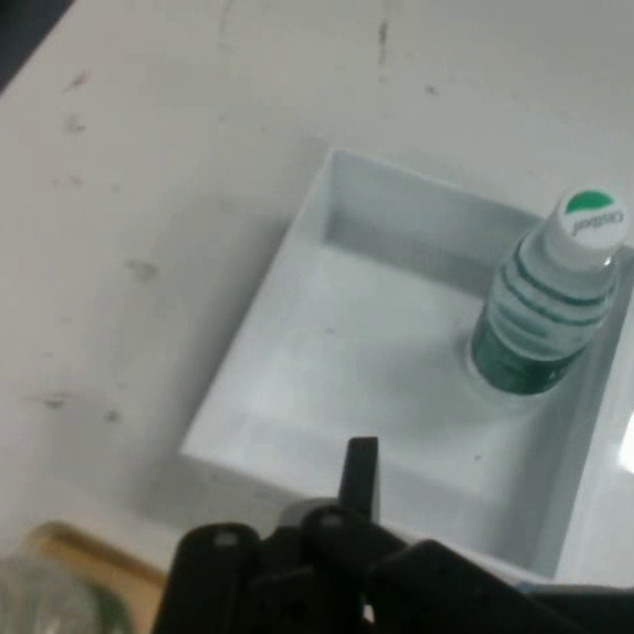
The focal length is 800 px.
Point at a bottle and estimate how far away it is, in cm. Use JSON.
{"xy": [547, 304], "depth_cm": 37.3}
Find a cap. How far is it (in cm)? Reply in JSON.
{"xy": [588, 221], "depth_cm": 33.3}
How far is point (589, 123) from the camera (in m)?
0.580
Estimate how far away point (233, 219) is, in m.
0.521
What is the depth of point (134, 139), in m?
0.539
